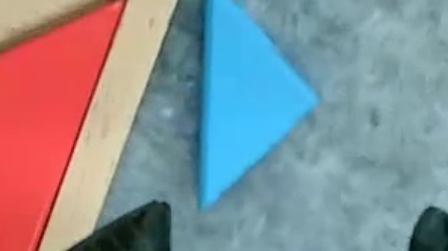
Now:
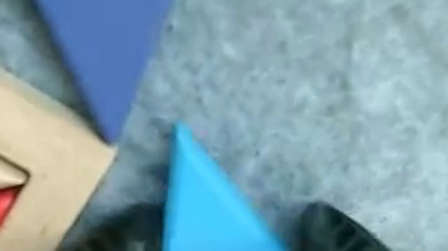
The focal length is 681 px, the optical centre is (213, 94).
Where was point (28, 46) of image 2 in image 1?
out of view
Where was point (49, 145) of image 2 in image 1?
out of view
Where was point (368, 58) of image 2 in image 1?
out of view
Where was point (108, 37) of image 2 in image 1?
out of view
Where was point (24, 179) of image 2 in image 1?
out of view
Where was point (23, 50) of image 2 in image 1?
out of view
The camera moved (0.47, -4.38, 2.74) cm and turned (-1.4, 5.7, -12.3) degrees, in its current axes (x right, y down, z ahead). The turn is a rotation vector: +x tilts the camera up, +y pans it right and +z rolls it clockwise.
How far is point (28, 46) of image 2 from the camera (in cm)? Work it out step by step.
Match in image 1: out of view, so can't triangulate
Estimated depth ~ 10.9 cm
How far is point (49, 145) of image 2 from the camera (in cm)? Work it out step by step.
Match in image 1: out of view, so can't triangulate
Estimated depth ~ 10.4 cm
